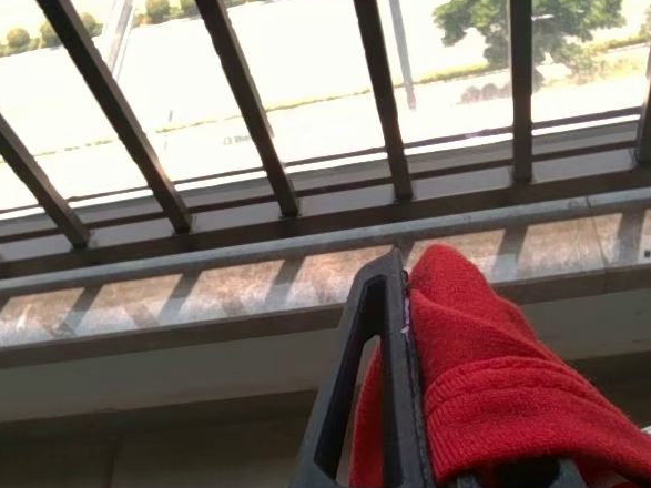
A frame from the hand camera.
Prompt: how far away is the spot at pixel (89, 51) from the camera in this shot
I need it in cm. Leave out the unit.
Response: 65.5

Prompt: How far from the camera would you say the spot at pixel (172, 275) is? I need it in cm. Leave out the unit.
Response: 86.5

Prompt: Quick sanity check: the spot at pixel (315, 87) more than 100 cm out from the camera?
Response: No

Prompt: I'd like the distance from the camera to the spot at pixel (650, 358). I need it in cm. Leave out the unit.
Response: 89.9

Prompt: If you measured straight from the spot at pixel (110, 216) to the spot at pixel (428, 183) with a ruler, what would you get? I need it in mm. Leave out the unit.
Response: 373

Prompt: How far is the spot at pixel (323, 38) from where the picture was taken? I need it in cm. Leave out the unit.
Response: 68.7

